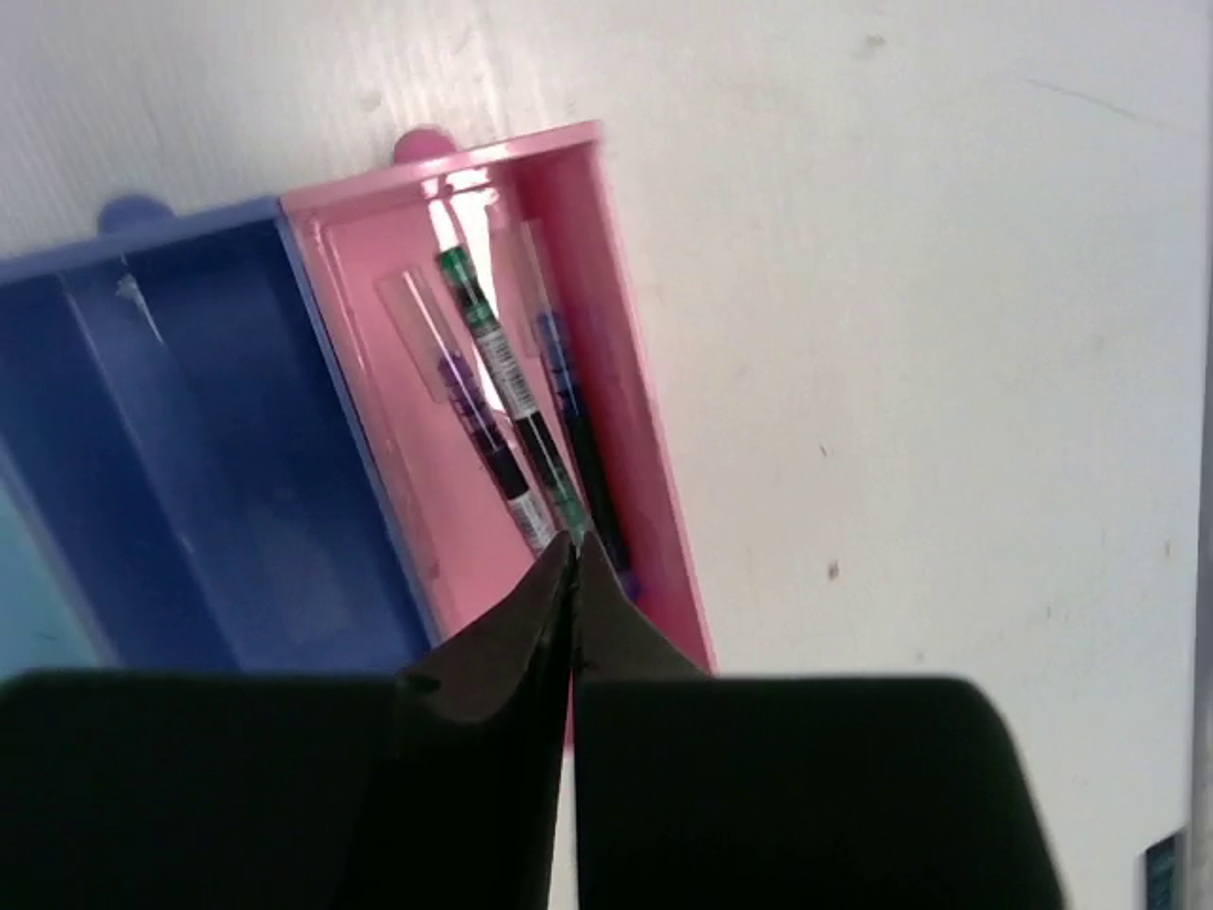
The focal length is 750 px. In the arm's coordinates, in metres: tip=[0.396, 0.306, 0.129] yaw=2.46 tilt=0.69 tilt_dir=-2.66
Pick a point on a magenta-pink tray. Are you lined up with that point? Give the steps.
Magenta-pink tray: at (421, 471)
Spot straight below the gripper: (483, 431)
Error right in the image ~ -0.021 m
Error up in the image ~ -0.013 m
Image right, in the arm's axes = (cos(yaw), sin(yaw)) = (cos(2.46), sin(2.46)) = (-0.777, 0.630)
Image up, in the arm's axes = (-sin(yaw), cos(yaw)) = (-0.630, -0.777)
Move = error right * image right + error up * image up = -0.021 * (-0.777, 0.630) + (-0.013) * (-0.630, -0.777) = (0.025, -0.003) m
Target = tip + move = (0.396, 0.306) + (0.025, -0.003) = (0.421, 0.303) m
Length of the move = sqrt(0.025**2 + (-0.003)**2) = 0.025 m
Lined up (within 0.02 m)? 0.025 >= 0.02, so no
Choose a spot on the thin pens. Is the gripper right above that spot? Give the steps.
Thin pens: at (508, 378)
Spot straight below the gripper: (483, 431)
Error right in the image ~ 0.008 m
Error up in the image ~ 0.019 m
Image right, in the arm's axes = (cos(yaw), sin(yaw)) = (cos(2.46), sin(2.46)) = (-0.777, 0.630)
Image up, in the arm's axes = (-sin(yaw), cos(yaw)) = (-0.630, -0.777)
Move = error right * image right + error up * image up = 0.008 * (-0.777, 0.630) + 0.019 * (-0.630, -0.777) = (-0.018, -0.010) m
Target = tip + move = (0.396, 0.306) + (-0.018, -0.010) = (0.378, 0.296) m
Length of the move = sqrt((-0.018)**2 + (-0.010)**2) = 0.021 m
Lined up (within 0.02 m)? 0.021 >= 0.02, so no
